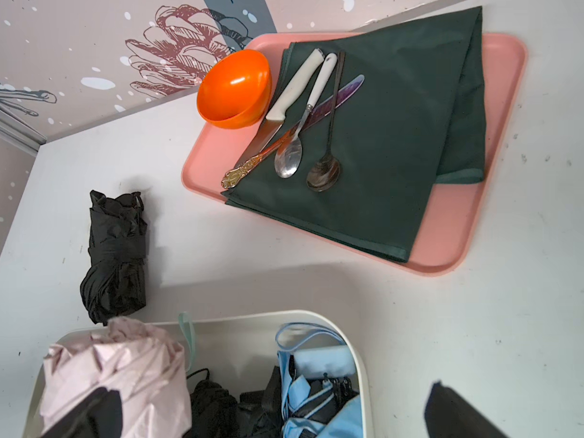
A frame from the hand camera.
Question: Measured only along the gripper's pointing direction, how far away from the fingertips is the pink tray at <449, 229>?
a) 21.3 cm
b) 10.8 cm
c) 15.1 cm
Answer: a

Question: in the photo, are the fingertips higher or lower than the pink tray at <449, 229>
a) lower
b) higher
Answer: a

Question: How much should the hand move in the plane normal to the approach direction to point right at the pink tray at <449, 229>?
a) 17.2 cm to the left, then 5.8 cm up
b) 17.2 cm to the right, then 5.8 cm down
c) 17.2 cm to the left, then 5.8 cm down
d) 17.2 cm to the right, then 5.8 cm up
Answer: b

